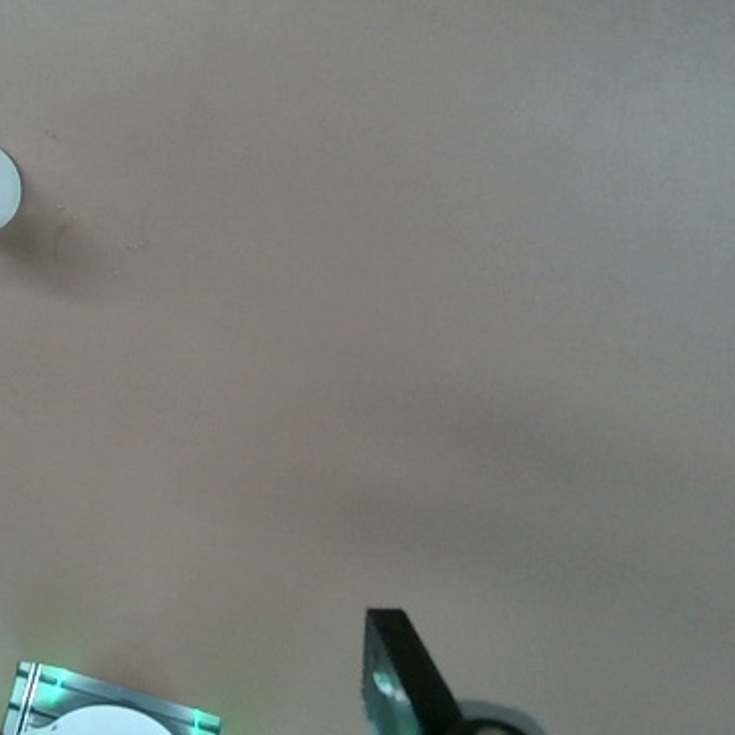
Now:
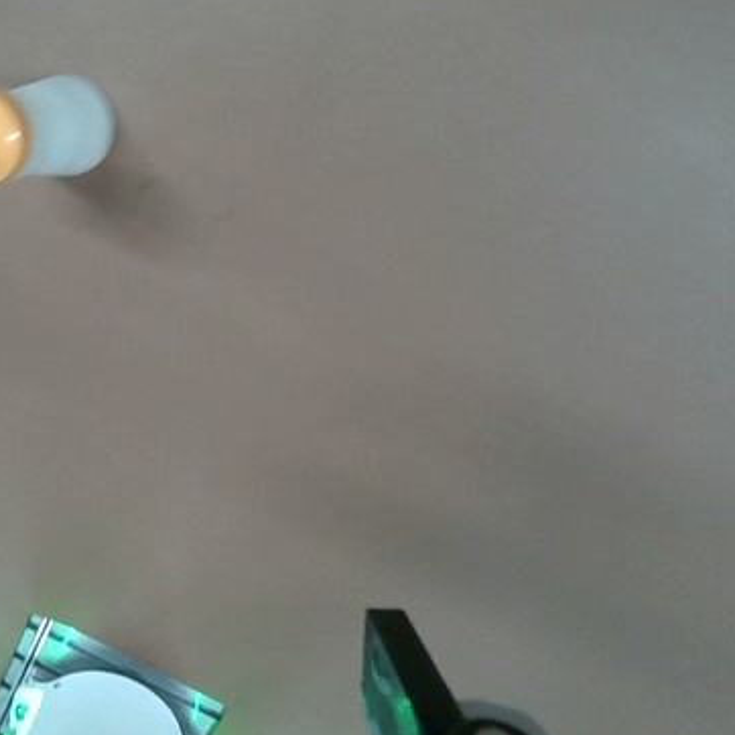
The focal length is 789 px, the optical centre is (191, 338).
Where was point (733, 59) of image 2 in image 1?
[563, 37]
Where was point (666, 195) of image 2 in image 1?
[531, 165]
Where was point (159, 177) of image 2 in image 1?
[72, 220]
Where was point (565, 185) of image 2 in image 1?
[441, 170]
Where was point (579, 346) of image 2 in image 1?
[483, 313]
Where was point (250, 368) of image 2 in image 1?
[187, 385]
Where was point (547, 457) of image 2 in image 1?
[474, 422]
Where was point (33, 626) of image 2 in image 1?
[23, 673]
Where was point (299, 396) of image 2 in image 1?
[237, 404]
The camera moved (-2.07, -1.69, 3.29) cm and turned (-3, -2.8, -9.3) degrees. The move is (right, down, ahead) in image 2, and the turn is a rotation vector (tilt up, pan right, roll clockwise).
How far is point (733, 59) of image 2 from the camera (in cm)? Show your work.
Same point in image 1: (563, 37)
Lens distortion: too large to triangulate
Depth by eye ≈ 49.0 cm
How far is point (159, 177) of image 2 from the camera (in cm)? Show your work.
Same point in image 1: (72, 220)
Lens distortion: small
Corrected for the turn = (72, 220) rotated by (3, 2.8, 9.3) degrees = (134, 164)
Shift in x = 134 - 159 = -25 px
Pixels from centre = 134 - 191 = -57 px
Depth = (focal length * move right - pixels from centre * move ahead) / shift = (789 * (-2.07) - (-57) * 3.29) / (-25) = (-1633.23 - (-187.53)) / (-25) = -1445.7 / (-25) = 57.8 cm
